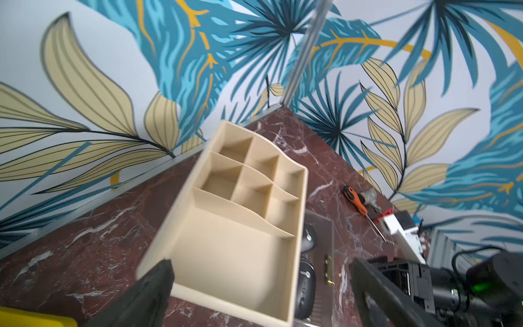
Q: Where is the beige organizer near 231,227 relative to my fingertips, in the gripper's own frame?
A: It's 0.039 m left, 0.094 m down and 0.119 m forward in the gripper's frame.
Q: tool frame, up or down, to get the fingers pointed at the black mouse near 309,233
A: To aim directly at the black mouse near 309,233, the end effector must shift, in its own frame, down.
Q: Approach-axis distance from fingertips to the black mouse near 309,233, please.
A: 0.228 m or so.
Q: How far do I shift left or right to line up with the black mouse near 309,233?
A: Best guess: 0.106 m right.
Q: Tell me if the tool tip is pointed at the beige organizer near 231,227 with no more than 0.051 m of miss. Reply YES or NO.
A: NO
